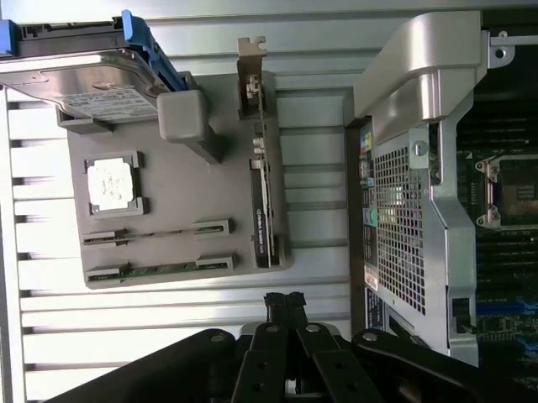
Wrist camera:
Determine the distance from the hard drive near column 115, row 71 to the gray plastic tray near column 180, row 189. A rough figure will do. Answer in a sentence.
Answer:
The Euclidean distance from the hard drive near column 115, row 71 to the gray plastic tray near column 180, row 189 measures 14 cm.
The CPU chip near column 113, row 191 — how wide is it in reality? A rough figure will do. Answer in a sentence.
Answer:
The span of the CPU chip near column 113, row 191 from edge to edge is 5 cm.
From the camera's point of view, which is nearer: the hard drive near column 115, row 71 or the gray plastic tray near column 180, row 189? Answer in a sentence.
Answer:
The nearer to the camera, of the hard drive near column 115, row 71 and the gray plastic tray near column 180, row 189, is the hard drive.
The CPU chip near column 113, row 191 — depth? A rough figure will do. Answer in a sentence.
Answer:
The z-distance from the camera to the CPU chip near column 113, row 191 is 32 cm.
